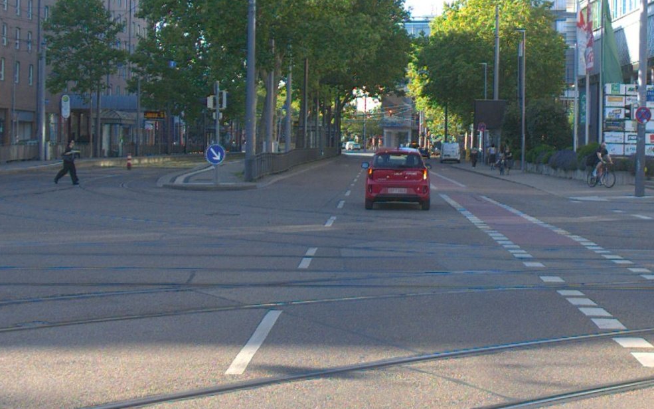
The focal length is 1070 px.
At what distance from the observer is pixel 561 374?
7388 mm

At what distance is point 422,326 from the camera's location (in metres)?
9.42

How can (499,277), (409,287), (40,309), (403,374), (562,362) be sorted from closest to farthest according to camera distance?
(403,374)
(562,362)
(40,309)
(409,287)
(499,277)

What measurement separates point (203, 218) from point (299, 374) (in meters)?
15.3

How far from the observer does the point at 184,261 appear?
1451 cm

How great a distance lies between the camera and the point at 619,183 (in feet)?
148

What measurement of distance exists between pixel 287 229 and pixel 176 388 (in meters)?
13.0

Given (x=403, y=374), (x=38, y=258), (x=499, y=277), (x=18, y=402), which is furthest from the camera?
(x=38, y=258)

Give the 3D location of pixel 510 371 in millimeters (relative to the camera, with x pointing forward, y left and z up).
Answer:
(7526, -1290, -1118)

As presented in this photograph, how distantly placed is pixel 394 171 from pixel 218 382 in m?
18.4

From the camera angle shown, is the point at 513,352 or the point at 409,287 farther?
the point at 409,287

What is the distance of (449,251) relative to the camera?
16175mm

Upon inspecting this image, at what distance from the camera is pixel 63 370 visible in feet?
24.8

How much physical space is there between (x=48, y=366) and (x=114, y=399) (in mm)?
1121

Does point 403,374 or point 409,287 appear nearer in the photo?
point 403,374

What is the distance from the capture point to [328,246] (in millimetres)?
17120

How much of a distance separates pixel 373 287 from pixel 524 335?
133 inches

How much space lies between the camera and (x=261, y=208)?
26288 mm

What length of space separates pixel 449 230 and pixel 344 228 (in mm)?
1998

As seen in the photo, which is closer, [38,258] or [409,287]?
[409,287]

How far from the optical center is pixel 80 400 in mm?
6654

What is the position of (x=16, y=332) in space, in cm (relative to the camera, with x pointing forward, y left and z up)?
(902, 253, -99)

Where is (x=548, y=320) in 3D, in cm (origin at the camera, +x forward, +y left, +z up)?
(977, -202, -101)
